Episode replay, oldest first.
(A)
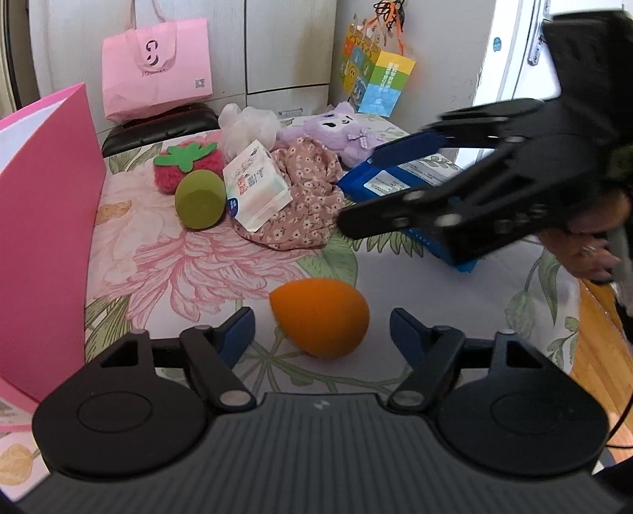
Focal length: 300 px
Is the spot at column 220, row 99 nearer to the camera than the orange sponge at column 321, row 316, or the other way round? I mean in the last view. orange sponge at column 321, row 316
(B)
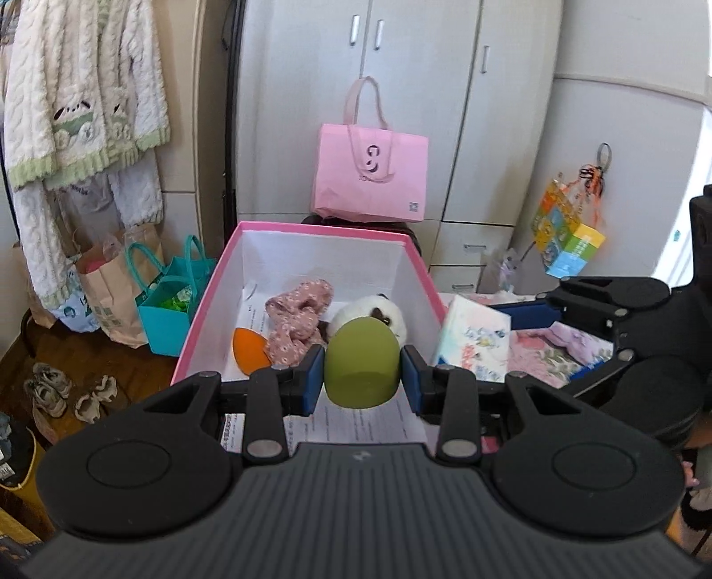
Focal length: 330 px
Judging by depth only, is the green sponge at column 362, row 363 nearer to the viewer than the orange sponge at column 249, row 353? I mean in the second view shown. yep
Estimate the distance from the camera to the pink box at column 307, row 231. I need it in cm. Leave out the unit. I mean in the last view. 38.5
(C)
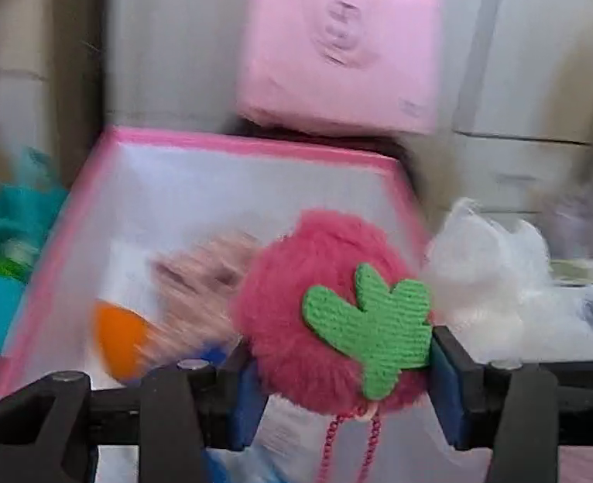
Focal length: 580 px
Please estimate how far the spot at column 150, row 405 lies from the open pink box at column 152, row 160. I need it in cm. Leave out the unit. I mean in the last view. 33.4
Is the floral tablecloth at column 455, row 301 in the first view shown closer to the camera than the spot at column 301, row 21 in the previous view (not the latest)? yep
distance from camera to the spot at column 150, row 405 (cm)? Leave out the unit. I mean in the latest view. 9.1
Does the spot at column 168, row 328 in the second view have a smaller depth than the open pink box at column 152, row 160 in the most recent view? nope
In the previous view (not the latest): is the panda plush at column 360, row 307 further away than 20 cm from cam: yep
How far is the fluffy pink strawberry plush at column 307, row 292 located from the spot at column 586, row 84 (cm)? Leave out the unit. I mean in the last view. 122.9
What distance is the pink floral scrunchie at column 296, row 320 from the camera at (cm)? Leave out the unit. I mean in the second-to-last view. 31.0
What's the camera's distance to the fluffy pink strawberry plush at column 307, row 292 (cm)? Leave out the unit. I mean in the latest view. 12.7
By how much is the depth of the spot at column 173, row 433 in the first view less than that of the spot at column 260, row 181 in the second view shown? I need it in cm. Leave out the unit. 92.1
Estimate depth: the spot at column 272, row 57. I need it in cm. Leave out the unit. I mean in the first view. 87.0
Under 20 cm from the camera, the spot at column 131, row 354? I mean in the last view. nope
